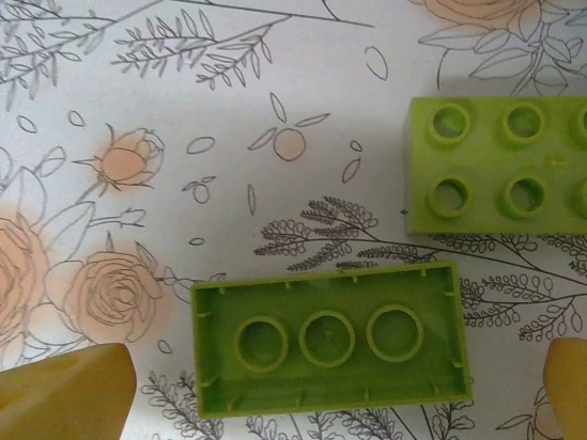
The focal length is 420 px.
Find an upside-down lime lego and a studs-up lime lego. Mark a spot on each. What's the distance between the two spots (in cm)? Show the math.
Upside-down lime lego: pixel (329, 351), depth ≈ 10.1 cm
Studs-up lime lego: pixel (540, 177), depth ≈ 8.9 cm
Difference across the image ≈ 6.1 cm
Depth difference = 10.1 − 8.9 = 1.2 cm
Total distance = √(difference across the image² + depth difference²) = √(6.1² + 1.2²) = 6.2 cm
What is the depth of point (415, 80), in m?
0.117
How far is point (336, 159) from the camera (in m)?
0.116
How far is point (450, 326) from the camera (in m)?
0.098
